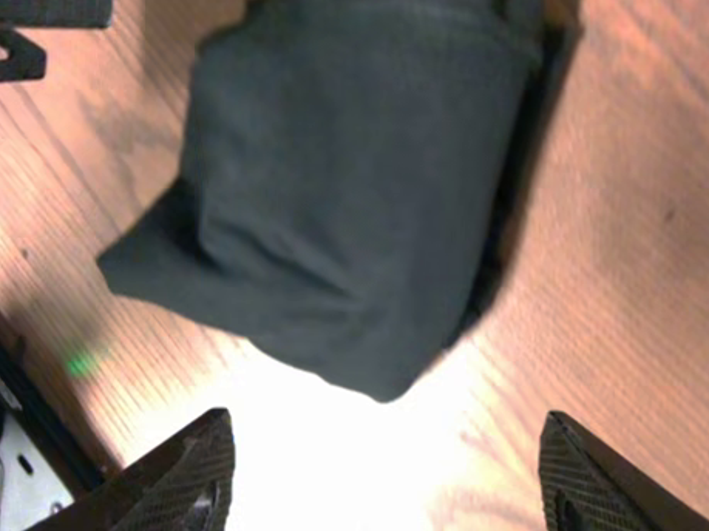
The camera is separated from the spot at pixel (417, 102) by 8.3 inches.
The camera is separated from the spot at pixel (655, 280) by 9.0 inches.
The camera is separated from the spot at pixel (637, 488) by 2.5 inches.
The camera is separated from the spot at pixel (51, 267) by 13.9 inches.
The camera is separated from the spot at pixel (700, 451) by 8.8 inches.
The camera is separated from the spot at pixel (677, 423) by 8.9 inches.
